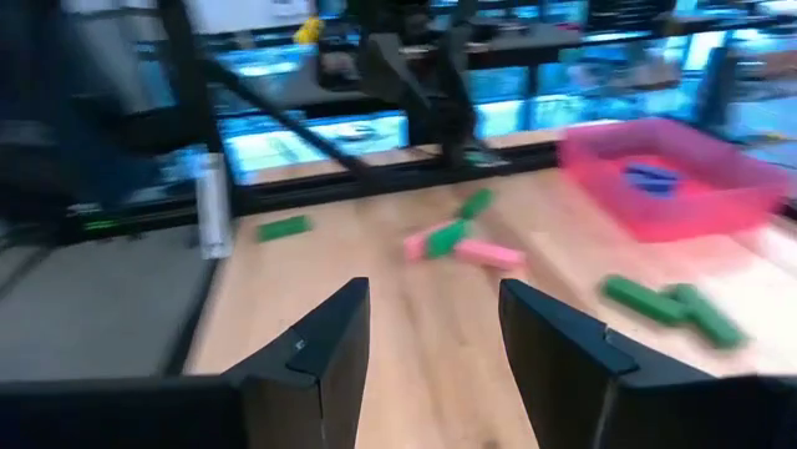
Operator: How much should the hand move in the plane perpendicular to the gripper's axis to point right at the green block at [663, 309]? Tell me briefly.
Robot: 23.1 cm to the right and 15.4 cm down, roughly.
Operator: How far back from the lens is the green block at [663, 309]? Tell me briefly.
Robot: 38.2 cm.
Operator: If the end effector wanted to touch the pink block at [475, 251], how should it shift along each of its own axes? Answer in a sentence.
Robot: The fingertips will meet the pink block at [475, 251] after a gripper-frame move of 6.9 cm to the right, 14.5 cm down and 34.9 cm forward.
